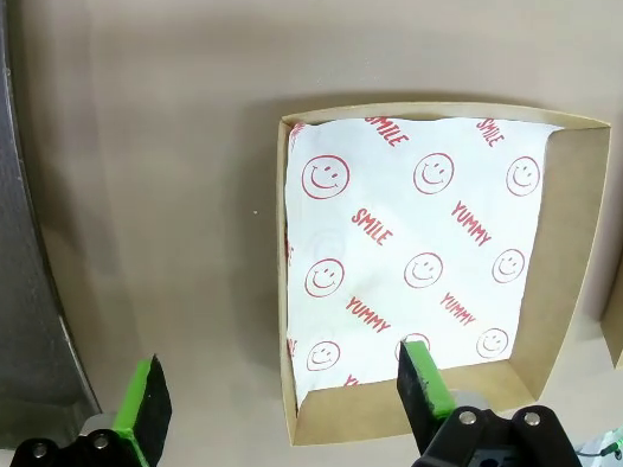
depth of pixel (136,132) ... 0.147 meters
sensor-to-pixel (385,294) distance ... 0.188 meters
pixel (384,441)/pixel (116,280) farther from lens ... pixel (384,441)
